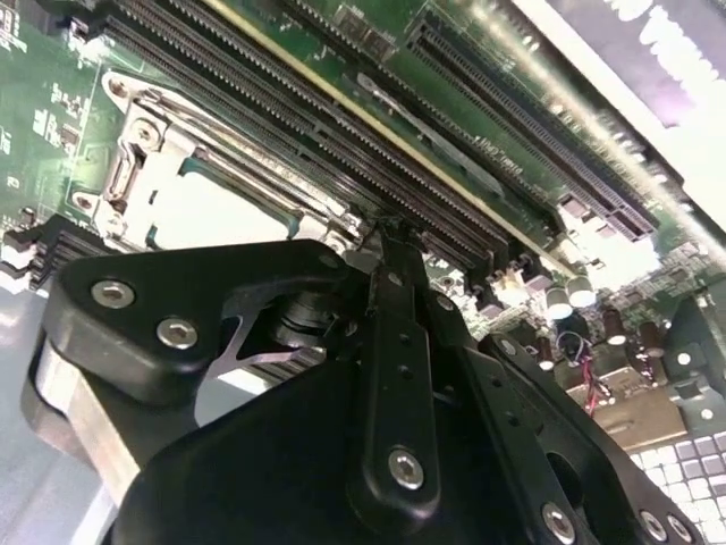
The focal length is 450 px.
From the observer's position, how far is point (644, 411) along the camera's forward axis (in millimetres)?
167

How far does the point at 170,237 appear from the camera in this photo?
0.540 feet

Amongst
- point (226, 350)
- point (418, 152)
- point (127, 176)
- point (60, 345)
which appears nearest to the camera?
point (60, 345)

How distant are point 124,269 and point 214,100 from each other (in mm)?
72

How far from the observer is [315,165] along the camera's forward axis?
0.14m

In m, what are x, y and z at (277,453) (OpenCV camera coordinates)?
(-0.012, 0.026, 0.064)

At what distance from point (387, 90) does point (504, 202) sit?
0.05m

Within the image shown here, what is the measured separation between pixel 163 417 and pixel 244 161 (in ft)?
0.30

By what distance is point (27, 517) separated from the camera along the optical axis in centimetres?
16.2

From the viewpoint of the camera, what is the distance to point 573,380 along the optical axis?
0.18 meters

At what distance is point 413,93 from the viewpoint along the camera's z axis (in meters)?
0.12

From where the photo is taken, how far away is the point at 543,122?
0.372ft

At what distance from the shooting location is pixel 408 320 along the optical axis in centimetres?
9.8

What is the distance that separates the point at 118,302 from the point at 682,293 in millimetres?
173

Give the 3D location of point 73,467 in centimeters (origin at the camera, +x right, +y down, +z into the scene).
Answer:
(-11.5, 7.9, 17.8)

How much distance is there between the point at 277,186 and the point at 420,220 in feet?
0.16

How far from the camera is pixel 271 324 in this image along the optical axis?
0.354 ft

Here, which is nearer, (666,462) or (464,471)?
(464,471)

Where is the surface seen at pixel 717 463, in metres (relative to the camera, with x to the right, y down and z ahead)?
(0.114, 0.062, 0.142)

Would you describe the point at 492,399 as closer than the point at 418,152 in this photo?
Yes

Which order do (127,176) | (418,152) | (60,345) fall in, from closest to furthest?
1. (60,345)
2. (418,152)
3. (127,176)

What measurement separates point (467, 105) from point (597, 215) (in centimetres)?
5.4

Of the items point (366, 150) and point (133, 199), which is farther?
point (133, 199)
